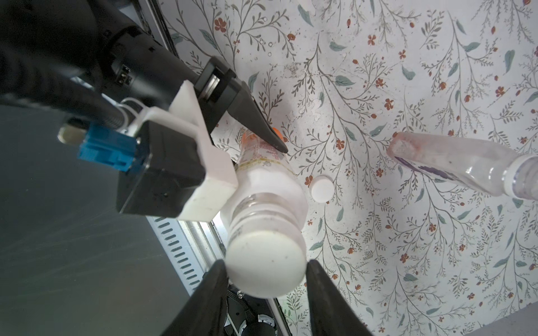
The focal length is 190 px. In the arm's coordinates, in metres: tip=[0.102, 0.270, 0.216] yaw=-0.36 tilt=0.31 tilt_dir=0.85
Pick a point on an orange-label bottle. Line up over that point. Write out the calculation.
Orange-label bottle: pixel (270, 192)
Where the gripper would land: (267, 271)
Offset right in the picture ≈ 0.004 m
Offset up in the picture ≈ 0.032 m
Picture right, in the arm's axes = (cos(yaw), sin(yaw)) = (cos(-0.36), sin(-0.36)) = (0.936, -0.352)
Picture up, in the arm's axes = (-sin(yaw), cos(yaw)) = (0.352, 0.936)
Move = offset right * picture right + offset up * picture up = 0.004 * (0.936, -0.352) + 0.032 * (0.352, 0.936) = (0.015, 0.029) m
Target = tip + move = (0.102, 0.270) + (0.015, 0.029) = (0.117, 0.299) m
Length of the move = sqrt(0.015^2 + 0.029^2) = 0.033 m
Lined up before moving (within 0.02 m)? 0.033 >= 0.02, so no
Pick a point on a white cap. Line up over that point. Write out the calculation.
White cap: pixel (266, 255)
Where the gripper would land: (267, 271)
Offset right in the picture ≈ -0.001 m
Offset up in the picture ≈ 0.014 m
Picture right, in the arm's axes = (cos(yaw), sin(yaw)) = (cos(-0.36), sin(-0.36)) = (0.936, -0.352)
Picture up, in the arm's axes = (-sin(yaw), cos(yaw)) = (0.352, 0.936)
Move = offset right * picture right + offset up * picture up = -0.001 * (0.936, -0.352) + 0.014 * (0.352, 0.936) = (0.004, 0.013) m
Target = tip + move = (0.102, 0.270) + (0.004, 0.013) = (0.106, 0.283) m
Length of the move = sqrt(0.004^2 + 0.013^2) = 0.014 m
Lined up before moving (within 0.02 m)? 0.014 < 0.02, so yes
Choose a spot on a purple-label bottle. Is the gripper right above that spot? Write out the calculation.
Purple-label bottle: pixel (454, 166)
Where the gripper would land: (267, 271)
Offset right in the picture ≈ 0.221 m
Offset up in the picture ≈ 0.029 m
Picture right, in the arm's axes = (cos(yaw), sin(yaw)) = (cos(-0.36), sin(-0.36)) = (0.936, -0.352)
Picture up, in the arm's axes = (-sin(yaw), cos(yaw)) = (0.352, 0.936)
Move = offset right * picture right + offset up * picture up = 0.221 * (0.936, -0.352) + 0.029 * (0.352, 0.936) = (0.217, -0.051) m
Target = tip + move = (0.102, 0.270) + (0.217, -0.051) = (0.319, 0.219) m
Length of the move = sqrt(0.217^2 + (-0.051)^2) = 0.223 m
Lined up (within 0.02 m)? 0.223 >= 0.02, so no
